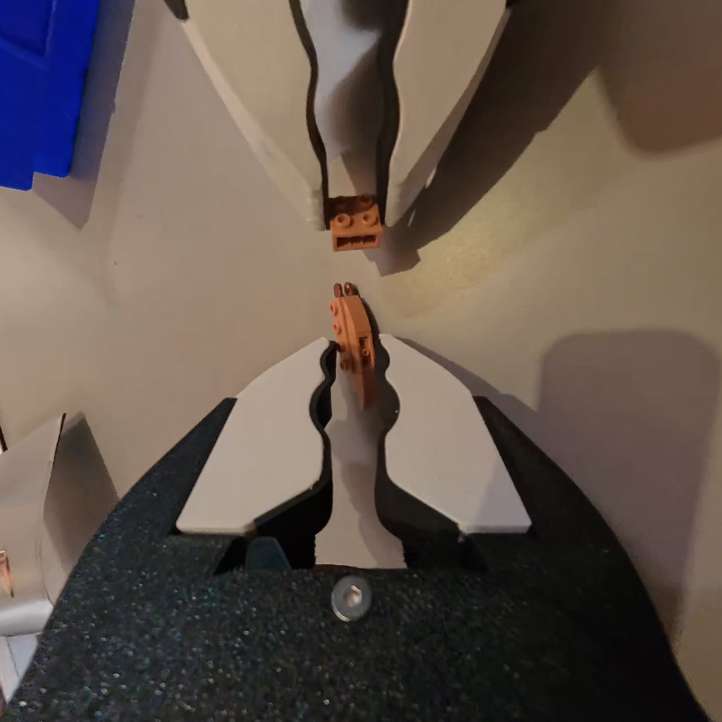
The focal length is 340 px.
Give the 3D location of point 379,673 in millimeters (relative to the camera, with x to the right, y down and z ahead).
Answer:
(2, 39, 42)

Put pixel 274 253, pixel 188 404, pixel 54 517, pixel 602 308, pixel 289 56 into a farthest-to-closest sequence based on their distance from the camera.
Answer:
1. pixel 54 517
2. pixel 188 404
3. pixel 274 253
4. pixel 602 308
5. pixel 289 56

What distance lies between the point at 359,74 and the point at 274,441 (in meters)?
0.144

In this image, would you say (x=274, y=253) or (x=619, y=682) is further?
(x=274, y=253)

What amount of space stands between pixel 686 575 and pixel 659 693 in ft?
0.344

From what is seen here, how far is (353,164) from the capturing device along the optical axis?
0.141 meters

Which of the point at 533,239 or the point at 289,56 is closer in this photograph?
the point at 289,56

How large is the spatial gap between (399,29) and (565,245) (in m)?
0.080

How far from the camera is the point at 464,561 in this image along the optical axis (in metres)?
0.064

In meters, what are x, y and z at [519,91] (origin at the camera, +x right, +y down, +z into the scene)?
(0.052, -0.089, 0.115)

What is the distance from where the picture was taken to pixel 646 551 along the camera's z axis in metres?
0.119

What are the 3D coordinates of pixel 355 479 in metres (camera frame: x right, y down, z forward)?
(-0.003, 0.057, 0.163)

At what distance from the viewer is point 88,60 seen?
189 millimetres

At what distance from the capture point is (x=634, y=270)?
110mm

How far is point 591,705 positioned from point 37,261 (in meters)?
0.351

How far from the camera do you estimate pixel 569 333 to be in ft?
0.393

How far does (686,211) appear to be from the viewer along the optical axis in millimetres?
103

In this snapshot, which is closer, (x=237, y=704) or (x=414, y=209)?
(x=237, y=704)

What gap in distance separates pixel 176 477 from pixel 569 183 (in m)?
0.142

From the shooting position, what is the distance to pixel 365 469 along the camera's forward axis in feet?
0.525

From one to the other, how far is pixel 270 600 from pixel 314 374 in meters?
0.063

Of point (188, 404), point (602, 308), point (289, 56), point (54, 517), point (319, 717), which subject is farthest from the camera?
point (54, 517)

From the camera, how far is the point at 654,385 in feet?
0.368
